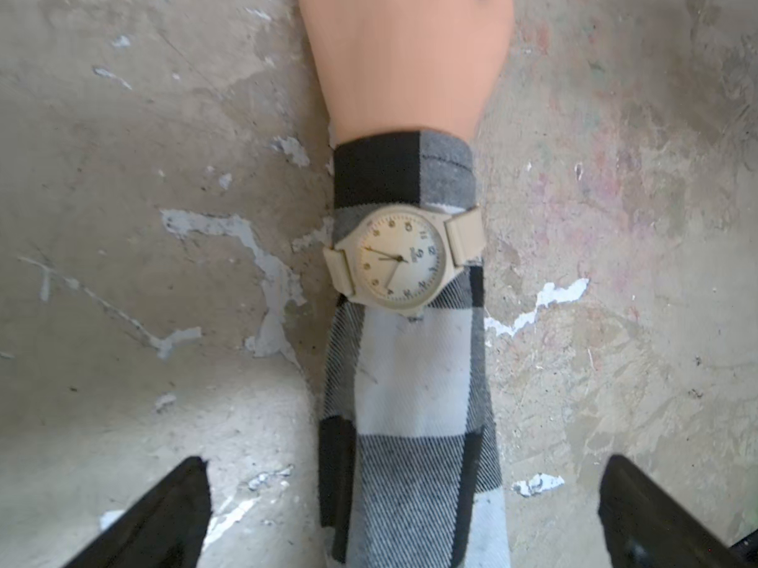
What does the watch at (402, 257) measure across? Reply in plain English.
The watch at (402, 257) is roughly 1.7 inches across.

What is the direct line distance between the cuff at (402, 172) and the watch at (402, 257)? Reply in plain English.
The straight-line distance between the cuff at (402, 172) and the watch at (402, 257) is 1.1 inches.

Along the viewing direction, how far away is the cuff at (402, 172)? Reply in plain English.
The cuff at (402, 172) is at a depth of 5.4 inches.

